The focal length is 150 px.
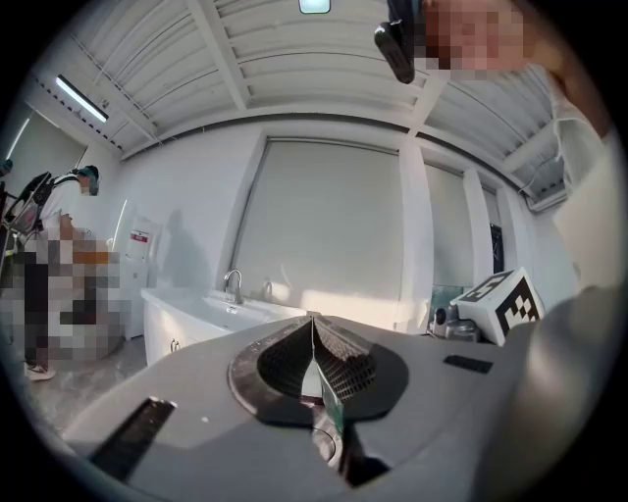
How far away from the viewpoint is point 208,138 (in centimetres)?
146.2

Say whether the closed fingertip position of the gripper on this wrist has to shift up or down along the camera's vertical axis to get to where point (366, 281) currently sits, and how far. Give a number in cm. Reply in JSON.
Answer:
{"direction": "down", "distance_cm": 23.4}

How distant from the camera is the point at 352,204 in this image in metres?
1.335

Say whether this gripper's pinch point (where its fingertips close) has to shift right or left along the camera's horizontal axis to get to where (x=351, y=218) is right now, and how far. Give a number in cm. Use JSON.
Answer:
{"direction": "right", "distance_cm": 37.0}

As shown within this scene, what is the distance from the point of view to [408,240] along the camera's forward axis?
3.899ft

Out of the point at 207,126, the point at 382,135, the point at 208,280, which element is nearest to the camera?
the point at 208,280

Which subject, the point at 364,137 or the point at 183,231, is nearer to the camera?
the point at 183,231

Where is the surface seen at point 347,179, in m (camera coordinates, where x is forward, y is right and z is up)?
(1.391, 0.378, 0.693)

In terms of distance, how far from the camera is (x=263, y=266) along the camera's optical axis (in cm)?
125.6

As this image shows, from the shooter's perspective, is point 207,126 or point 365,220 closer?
point 365,220

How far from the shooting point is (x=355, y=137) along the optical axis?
1416 millimetres

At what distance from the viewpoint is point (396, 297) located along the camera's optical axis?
1149 mm

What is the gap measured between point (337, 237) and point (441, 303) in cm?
128.6

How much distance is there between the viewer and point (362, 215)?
4.296 feet

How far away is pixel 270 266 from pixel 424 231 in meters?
1.392

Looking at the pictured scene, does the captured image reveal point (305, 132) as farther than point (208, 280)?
Yes

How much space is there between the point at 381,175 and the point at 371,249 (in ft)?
2.703

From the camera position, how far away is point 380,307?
1141 mm

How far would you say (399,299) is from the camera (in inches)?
44.93

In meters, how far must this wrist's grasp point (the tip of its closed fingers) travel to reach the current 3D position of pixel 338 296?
1.145

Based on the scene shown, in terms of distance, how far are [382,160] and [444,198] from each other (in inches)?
34.55

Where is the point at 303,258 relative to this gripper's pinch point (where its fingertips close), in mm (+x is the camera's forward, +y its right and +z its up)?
(1143, -66, -34)

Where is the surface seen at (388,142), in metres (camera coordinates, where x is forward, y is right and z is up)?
(1.373, 0.896, 1.221)

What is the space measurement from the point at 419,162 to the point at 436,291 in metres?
1.362

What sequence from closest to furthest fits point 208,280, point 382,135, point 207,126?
point 208,280 < point 382,135 < point 207,126

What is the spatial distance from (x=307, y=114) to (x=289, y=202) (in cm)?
116.1

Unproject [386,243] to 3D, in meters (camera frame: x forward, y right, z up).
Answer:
(1.247, 0.684, 0.041)
